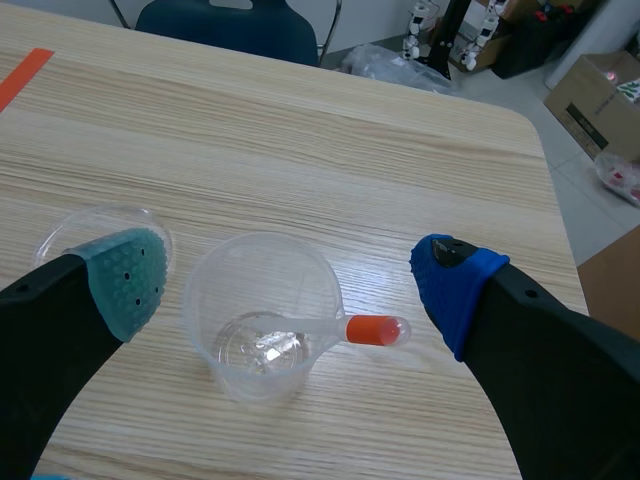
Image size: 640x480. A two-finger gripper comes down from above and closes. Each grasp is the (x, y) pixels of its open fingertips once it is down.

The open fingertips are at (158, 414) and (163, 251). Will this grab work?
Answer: No

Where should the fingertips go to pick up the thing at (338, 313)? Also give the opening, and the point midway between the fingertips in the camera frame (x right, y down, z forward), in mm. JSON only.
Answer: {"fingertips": [[195, 380], [350, 281]], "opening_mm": 90, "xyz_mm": [-23, 43, 191]}

